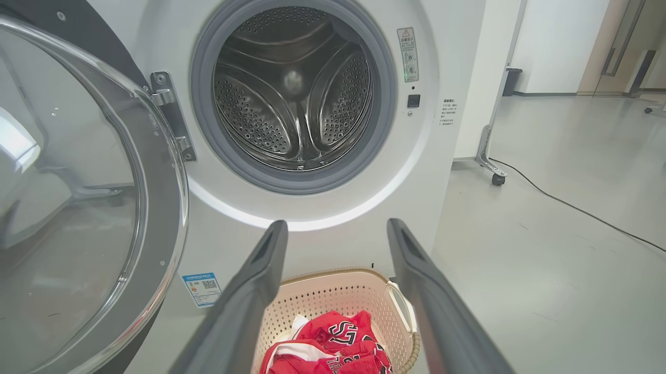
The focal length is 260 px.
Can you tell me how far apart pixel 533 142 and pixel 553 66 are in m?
2.040

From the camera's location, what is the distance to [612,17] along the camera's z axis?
2.540m

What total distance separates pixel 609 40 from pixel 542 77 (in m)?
0.799

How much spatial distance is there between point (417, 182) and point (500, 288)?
15.17 inches

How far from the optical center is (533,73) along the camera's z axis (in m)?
2.820

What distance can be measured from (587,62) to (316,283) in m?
4.029

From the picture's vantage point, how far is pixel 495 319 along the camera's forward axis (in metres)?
0.556

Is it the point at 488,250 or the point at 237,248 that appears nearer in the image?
the point at 237,248

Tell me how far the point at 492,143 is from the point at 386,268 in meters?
1.349

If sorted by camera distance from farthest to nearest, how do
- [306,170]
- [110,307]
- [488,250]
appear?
1. [488,250]
2. [306,170]
3. [110,307]

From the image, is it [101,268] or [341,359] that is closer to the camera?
[101,268]

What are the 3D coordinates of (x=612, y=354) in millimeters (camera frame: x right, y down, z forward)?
(556, 339, 474)

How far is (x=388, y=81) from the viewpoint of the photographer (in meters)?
0.414

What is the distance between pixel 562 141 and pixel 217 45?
80.05 inches

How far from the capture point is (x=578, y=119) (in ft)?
6.743

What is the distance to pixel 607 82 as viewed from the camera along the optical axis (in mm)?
2911

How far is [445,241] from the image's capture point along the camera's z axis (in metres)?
0.789

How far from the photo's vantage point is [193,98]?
1.254ft

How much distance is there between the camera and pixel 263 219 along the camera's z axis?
1.655 feet

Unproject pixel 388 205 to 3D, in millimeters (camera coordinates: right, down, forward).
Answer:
(114, 46, 516)

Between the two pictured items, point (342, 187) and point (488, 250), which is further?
point (488, 250)

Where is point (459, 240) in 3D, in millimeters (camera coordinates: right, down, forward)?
(394, 178, 793)

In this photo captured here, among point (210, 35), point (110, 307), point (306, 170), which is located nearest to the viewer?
point (110, 307)
